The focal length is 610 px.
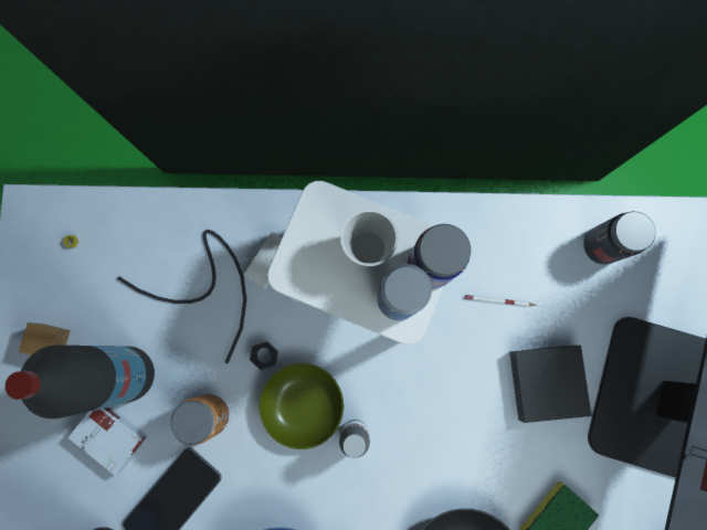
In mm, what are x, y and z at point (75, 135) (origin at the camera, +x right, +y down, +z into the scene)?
(-856, -400, 1886)

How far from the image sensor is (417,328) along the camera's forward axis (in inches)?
29.86

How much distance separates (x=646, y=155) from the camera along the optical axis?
6.107 feet

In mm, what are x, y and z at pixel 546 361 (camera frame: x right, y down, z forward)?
(293, 147, 930)

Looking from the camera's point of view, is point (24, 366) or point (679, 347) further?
point (679, 347)

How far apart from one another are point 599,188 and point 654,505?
112.9cm

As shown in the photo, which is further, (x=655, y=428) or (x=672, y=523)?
(x=655, y=428)

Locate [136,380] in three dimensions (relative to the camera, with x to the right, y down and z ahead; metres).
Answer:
(-0.315, 0.168, 0.889)

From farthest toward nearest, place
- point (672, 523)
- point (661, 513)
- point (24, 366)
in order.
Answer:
1. point (661, 513)
2. point (672, 523)
3. point (24, 366)

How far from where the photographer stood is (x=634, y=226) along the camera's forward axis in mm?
871

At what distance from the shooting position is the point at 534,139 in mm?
1504

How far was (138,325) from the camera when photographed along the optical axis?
3.211 feet

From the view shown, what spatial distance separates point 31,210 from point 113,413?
36.2cm

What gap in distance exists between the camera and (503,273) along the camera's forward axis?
3.231 ft

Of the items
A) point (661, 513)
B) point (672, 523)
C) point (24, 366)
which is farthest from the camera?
point (661, 513)

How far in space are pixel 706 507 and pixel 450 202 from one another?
1.788 feet

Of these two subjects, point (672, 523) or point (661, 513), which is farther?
point (661, 513)

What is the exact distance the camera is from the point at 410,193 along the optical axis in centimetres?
100.4

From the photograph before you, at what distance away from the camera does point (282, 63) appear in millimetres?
1130

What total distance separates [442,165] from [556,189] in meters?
0.387

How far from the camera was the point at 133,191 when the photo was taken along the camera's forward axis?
3.311ft

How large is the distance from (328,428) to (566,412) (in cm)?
35.9

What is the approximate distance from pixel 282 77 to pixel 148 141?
0.554 metres
